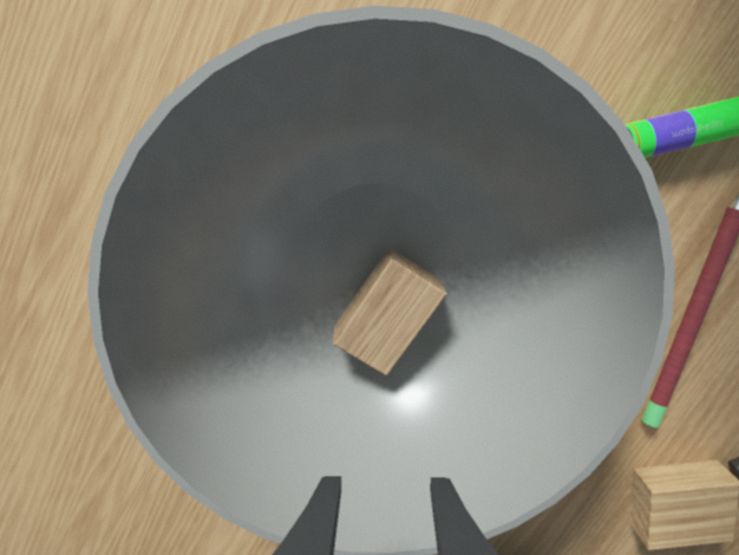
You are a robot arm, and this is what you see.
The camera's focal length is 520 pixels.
I need to know which of the pen at column 697, row 309 and the marker at column 690, row 126 is farther from the camera. Return JSON.
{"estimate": "pen"}
i need the depth for the block at column 387, row 312
[m] Return JSON.
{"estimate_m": 0.209}
Estimate how far from the lens the surface at column 313, row 397 is. [m] Return JSON.
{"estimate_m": 0.227}
How far back from the lens is the surface at column 98, row 240 in m? Return JSON.
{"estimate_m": 0.148}
what is distance of the bowl at column 308, row 221 to the camera
[m] Return JSON.
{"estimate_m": 0.221}
Tell me how far into the scene the surface at column 54, row 234 sits, measured from the camera. [m] Return JSON.
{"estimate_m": 0.224}
